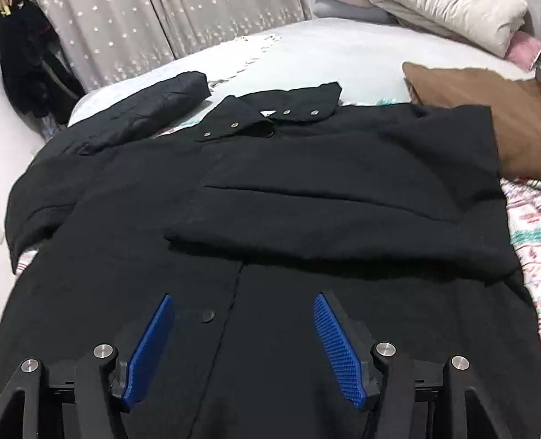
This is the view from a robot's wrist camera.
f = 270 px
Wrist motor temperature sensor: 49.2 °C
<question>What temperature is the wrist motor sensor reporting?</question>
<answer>49.2 °C</answer>
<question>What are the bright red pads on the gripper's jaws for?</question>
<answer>The pads are blue, not red.</answer>
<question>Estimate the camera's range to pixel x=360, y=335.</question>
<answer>Estimated at 0.085 metres.</answer>
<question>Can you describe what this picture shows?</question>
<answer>A gripper's jaws are in front of a dark garment spread out on a bed, with patterned curtains and some cushions behind it.</answer>
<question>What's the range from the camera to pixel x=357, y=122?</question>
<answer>0.342 metres.</answer>
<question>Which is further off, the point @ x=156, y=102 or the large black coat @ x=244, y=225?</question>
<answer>The point @ x=156, y=102 is the farther one.</answer>
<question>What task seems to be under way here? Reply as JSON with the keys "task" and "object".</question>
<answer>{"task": "folding or arranging clothing", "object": "black coat"}</answer>
